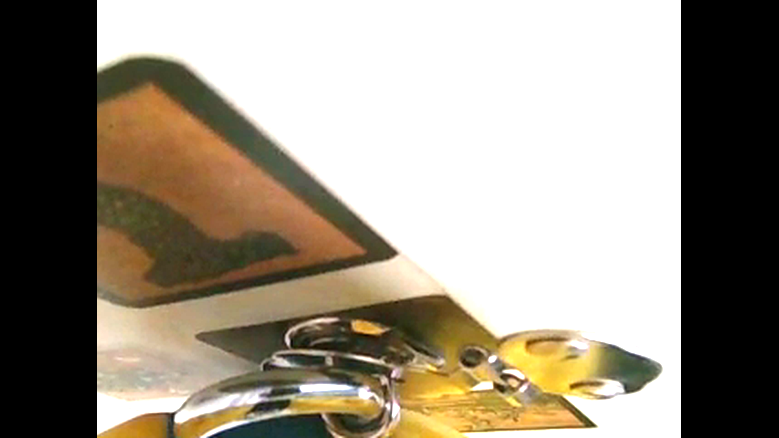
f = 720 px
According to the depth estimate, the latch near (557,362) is 75 millimeters from the camera.
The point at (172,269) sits 62 millimeters from the camera.
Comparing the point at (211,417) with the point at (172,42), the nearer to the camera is the point at (172,42).
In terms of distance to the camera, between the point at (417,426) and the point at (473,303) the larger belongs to the point at (417,426).
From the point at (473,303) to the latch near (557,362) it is 16 millimeters.
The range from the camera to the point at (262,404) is 73 millimeters.
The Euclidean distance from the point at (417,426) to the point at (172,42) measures 64 millimeters.
